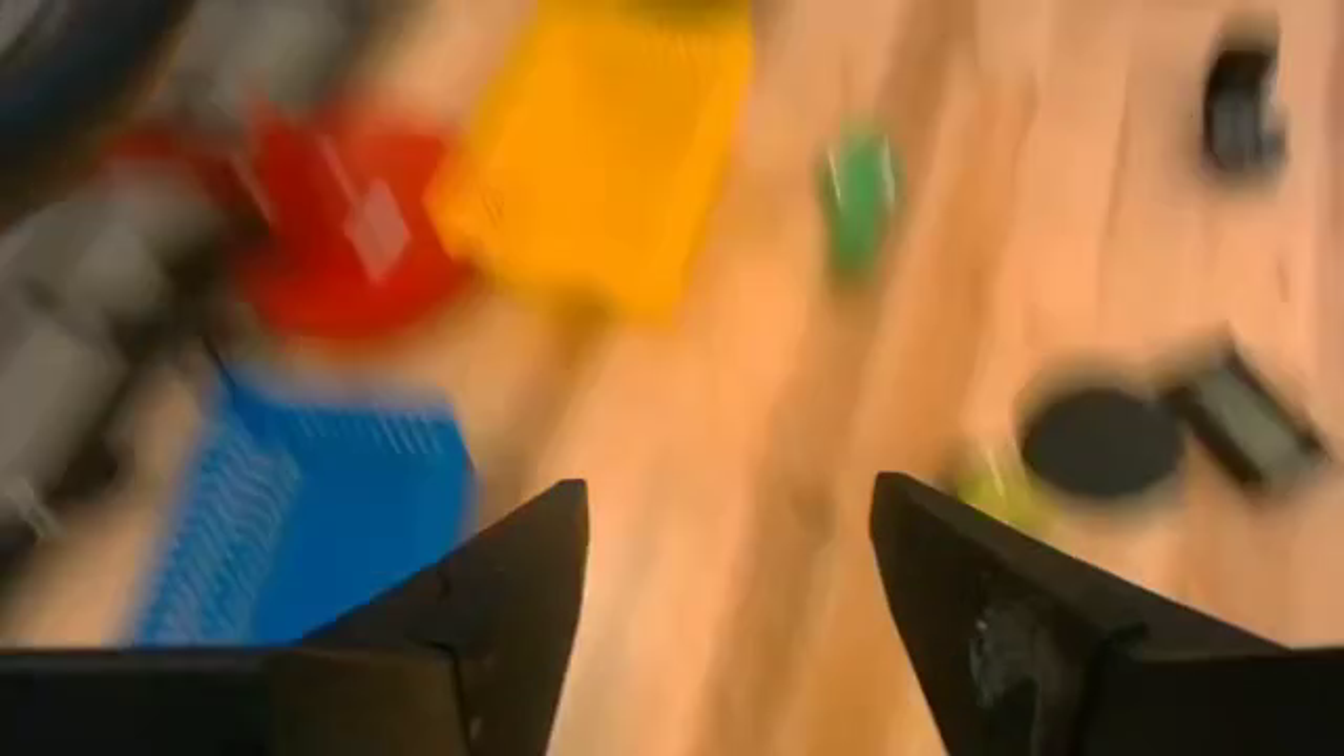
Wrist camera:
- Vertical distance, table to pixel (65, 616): 0 centimeters
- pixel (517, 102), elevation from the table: 4 centimeters
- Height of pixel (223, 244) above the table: 3 centimeters
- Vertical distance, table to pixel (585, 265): 4 centimeters
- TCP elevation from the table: 19 centimeters
